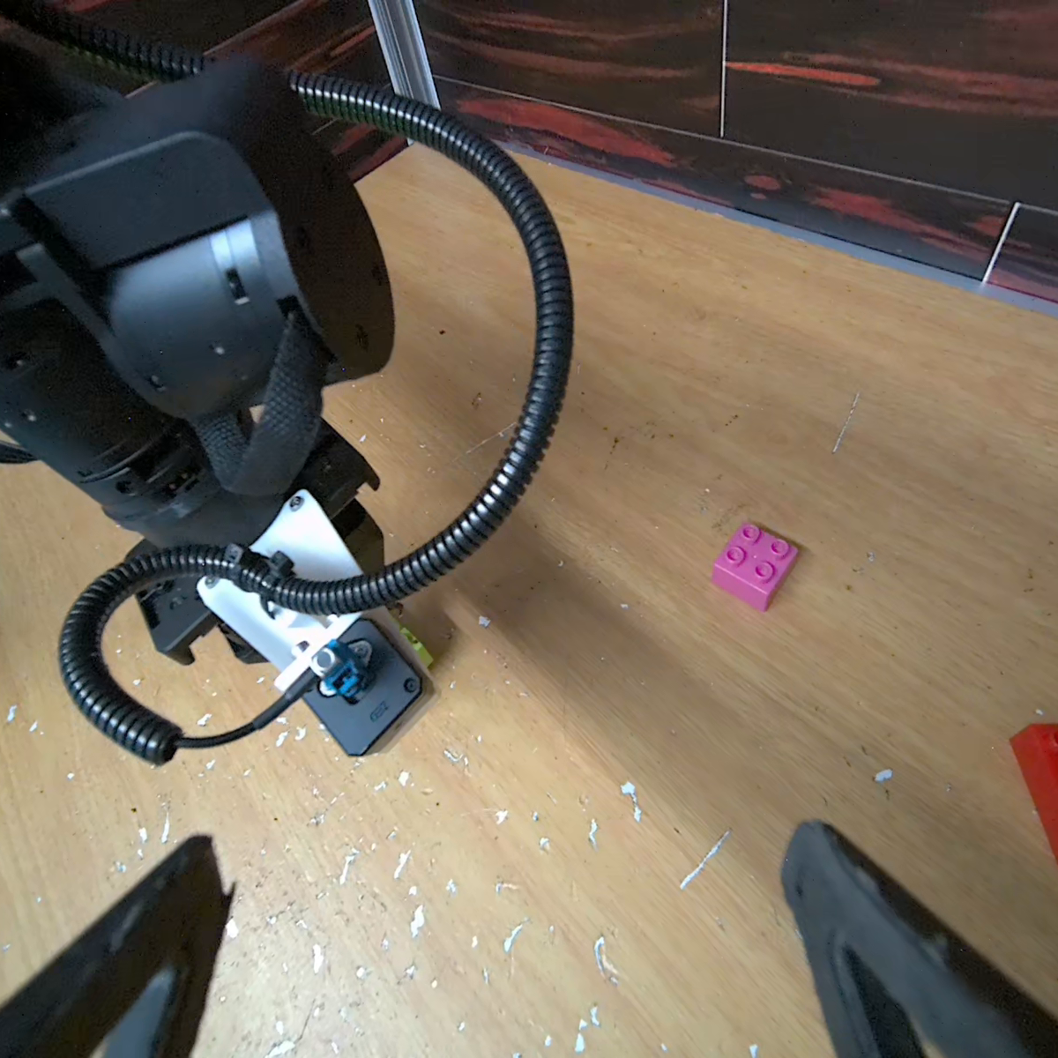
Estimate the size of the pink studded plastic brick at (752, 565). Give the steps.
True span ≈ 3.6 cm
Edges: (734, 595), (771, 535)
Span in the image = √((771 - 734)² + (595 - 535)²) = 70 px
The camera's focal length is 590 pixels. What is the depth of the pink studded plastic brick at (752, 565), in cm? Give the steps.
Depth = focal length × true span / span in the image = 590 × 3.6 / 70 = 30.3 cm
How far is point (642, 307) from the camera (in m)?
0.477
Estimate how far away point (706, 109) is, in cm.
50.3
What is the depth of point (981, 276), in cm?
42.6
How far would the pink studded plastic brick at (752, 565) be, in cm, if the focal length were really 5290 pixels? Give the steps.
Depth = focal length × true span / span in the image = 5290 × 3.6 / 70 = 272.1 cm
